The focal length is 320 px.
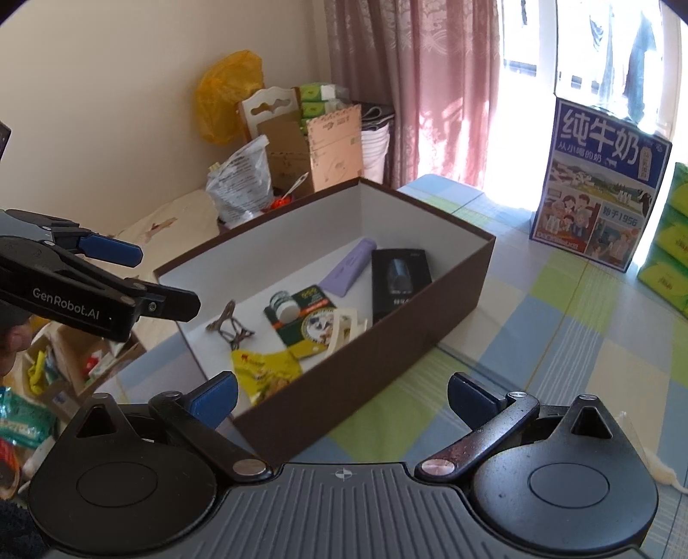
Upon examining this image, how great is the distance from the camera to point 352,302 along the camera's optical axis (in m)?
0.450

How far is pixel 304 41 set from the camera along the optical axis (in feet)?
5.071

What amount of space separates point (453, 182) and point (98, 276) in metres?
0.763

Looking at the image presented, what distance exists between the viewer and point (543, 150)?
1.260m

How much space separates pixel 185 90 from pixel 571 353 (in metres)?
1.798

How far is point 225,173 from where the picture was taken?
106.9 cm

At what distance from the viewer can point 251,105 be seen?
1.233 m

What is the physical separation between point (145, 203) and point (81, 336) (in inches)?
35.68

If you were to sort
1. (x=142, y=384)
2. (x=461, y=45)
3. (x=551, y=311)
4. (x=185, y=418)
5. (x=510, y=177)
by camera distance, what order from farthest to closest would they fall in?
(x=510, y=177), (x=461, y=45), (x=551, y=311), (x=142, y=384), (x=185, y=418)

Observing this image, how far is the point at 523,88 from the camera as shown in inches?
44.48

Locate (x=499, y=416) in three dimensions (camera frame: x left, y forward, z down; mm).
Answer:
(-43, 76, 32)

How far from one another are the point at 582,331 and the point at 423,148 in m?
1.446

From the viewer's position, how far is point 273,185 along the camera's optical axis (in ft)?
4.238

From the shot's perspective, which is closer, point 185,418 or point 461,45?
point 185,418

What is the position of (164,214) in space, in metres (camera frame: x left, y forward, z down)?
(0.891, 1.391, -0.413)

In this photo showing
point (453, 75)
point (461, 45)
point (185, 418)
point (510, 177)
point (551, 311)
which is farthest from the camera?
point (510, 177)

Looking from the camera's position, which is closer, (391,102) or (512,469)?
(512,469)

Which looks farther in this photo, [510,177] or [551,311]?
[510,177]

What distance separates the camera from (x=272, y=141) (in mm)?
1166

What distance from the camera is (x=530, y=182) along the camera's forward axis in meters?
1.405

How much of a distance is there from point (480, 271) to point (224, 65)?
1.543m

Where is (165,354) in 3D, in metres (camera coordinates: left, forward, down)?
(0.249, 0.399, 0.080)

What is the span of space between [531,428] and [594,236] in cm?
57.4
